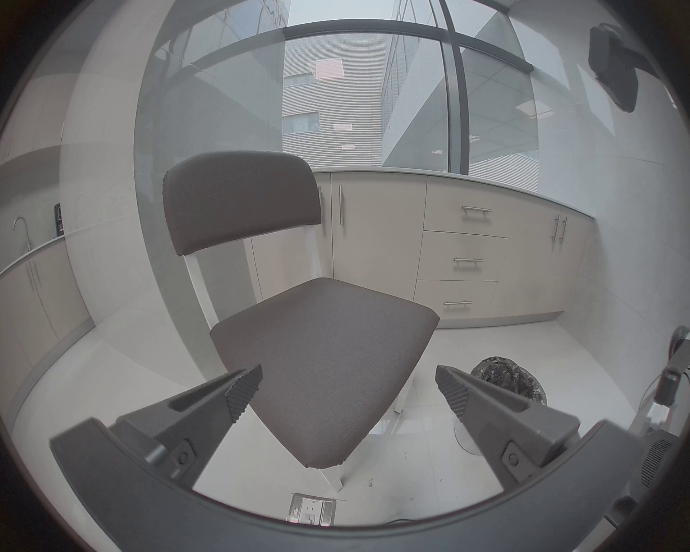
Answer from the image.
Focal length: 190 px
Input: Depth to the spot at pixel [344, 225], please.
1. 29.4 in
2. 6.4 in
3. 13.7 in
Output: 1.
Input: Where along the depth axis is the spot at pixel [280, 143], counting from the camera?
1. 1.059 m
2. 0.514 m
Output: 1.
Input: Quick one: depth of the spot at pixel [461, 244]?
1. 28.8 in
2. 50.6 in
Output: 1.
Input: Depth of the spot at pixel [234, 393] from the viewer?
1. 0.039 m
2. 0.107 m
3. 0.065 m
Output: 3.
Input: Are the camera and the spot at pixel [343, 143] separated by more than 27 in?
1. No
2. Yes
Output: 2.
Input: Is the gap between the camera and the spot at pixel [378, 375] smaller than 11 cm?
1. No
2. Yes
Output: 1.
